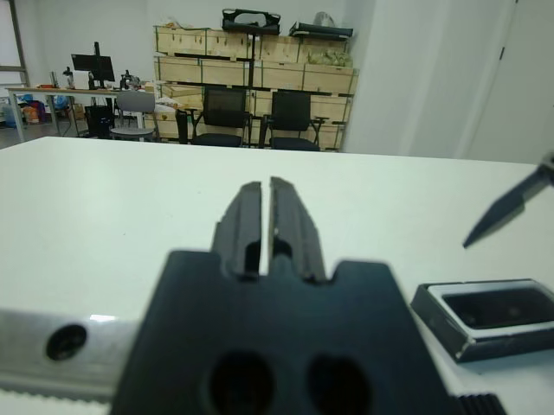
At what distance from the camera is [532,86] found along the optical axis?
224.0cm

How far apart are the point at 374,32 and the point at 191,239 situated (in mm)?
3088

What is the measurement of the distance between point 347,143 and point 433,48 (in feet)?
3.94

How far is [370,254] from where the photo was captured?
26.6 centimetres

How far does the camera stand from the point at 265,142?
287.2cm

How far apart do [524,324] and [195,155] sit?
566mm

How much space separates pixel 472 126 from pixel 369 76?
50.59 inches

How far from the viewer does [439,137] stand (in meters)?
2.85

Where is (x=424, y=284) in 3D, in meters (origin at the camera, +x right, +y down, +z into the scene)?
(0.122, 0.058, 0.194)

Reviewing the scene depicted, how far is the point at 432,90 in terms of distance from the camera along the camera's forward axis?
8.775 ft

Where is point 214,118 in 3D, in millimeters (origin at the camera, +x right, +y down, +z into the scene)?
(-537, -974, 2743)

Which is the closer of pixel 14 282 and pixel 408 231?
pixel 14 282

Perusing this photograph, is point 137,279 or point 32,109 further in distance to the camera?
point 32,109

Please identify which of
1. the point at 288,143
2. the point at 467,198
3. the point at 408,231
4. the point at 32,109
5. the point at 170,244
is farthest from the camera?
the point at 32,109

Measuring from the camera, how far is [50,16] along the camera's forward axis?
125.90 inches

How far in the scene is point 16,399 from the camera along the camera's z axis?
5.04 inches

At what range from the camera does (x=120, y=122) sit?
3.06 m

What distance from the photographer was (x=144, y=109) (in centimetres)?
264.8

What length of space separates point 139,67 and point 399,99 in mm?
3301

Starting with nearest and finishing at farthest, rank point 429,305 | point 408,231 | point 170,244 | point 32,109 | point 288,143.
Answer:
point 429,305
point 170,244
point 408,231
point 288,143
point 32,109

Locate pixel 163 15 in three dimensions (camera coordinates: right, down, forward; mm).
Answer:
(-1182, -2268, 2957)

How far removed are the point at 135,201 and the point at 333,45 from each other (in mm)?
3245

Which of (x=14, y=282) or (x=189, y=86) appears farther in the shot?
(x=189, y=86)
